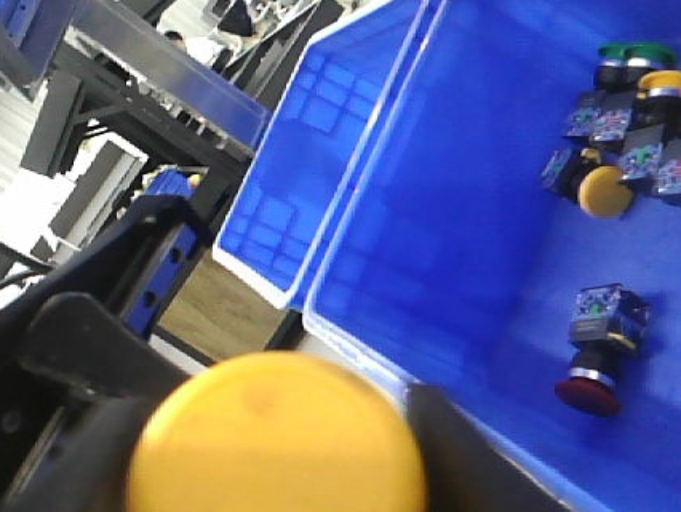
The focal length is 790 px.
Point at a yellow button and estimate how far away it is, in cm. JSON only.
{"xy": [277, 498], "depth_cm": 9.5}
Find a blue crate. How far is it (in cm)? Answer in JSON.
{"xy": [283, 218], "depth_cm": 107.4}
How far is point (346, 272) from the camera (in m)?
0.605
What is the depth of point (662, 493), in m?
0.434
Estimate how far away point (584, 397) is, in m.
0.488
